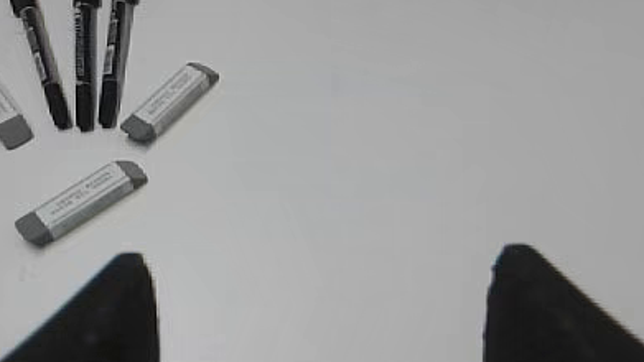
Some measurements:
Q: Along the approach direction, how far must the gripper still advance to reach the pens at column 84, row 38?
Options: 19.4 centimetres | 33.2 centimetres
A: 33.2 centimetres
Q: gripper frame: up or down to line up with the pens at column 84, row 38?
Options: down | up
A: down
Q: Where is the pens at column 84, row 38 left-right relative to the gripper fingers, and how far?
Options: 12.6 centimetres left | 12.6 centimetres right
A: 12.6 centimetres left
